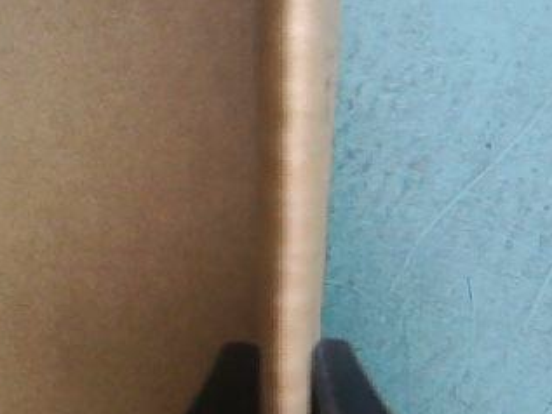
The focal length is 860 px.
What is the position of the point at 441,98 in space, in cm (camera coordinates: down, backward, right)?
(-4.2, -32.6, 6.3)

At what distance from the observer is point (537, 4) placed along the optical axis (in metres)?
0.329

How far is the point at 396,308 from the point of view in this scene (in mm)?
320

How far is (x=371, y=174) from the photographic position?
1.064 feet

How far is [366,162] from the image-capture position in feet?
1.066

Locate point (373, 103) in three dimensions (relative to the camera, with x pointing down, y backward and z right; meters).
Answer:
(-0.040, -0.327, 0.037)

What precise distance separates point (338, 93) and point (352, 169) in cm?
3.0

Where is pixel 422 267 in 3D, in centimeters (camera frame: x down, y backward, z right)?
(2.2, -32.1, 5.5)

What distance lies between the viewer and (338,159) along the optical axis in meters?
0.325

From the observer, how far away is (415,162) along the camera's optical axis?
1.065ft

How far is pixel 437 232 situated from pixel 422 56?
0.222 ft

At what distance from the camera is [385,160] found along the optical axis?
32.5 cm

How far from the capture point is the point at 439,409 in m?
0.317

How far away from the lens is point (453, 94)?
326mm
